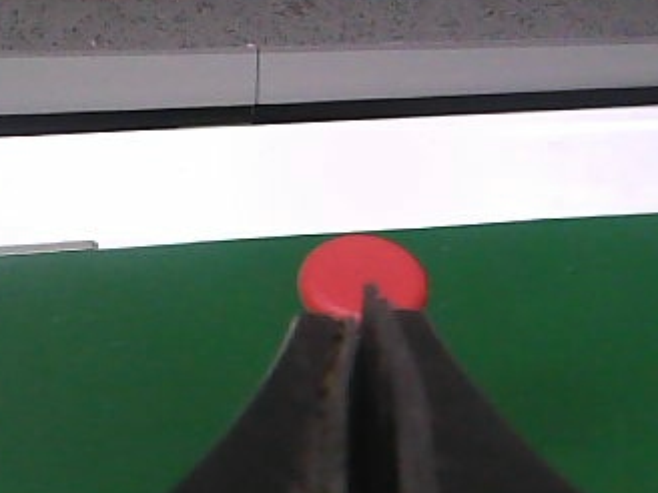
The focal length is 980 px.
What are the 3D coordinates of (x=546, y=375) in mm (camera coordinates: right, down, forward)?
(81, 48, 369)

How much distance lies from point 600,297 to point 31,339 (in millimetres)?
221

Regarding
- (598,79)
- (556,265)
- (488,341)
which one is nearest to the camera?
(488,341)

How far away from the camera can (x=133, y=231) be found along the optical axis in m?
0.510

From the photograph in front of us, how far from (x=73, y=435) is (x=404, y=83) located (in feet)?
1.057

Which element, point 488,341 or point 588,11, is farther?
point 588,11

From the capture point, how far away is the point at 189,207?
525mm

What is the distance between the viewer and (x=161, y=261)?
40.0cm

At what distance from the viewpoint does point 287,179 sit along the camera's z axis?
548 millimetres

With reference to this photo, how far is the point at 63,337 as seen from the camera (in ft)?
1.214

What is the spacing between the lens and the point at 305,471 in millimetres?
82

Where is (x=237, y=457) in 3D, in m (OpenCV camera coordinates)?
(-0.008, 0.018, 0.085)

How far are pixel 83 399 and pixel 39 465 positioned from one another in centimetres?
2.8

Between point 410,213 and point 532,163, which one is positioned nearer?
point 410,213

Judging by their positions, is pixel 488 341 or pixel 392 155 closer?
pixel 488 341

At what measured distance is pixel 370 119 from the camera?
59.8 centimetres

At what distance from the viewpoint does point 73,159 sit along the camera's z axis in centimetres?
54.8

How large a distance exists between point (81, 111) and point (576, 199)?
0.287 meters

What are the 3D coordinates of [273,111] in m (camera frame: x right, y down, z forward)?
(-0.033, -0.082, 0.589)

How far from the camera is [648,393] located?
0.366 metres

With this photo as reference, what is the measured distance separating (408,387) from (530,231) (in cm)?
33.6

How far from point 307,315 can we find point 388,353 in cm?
1.3

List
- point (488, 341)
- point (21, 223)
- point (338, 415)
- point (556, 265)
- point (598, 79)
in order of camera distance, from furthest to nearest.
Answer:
point (598, 79) → point (21, 223) → point (556, 265) → point (488, 341) → point (338, 415)
